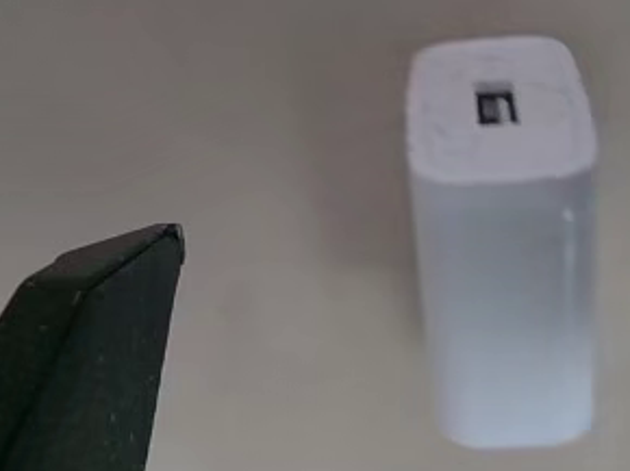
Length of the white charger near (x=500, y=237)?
Approximately 0.059 m
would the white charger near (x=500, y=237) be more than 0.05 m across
Nope
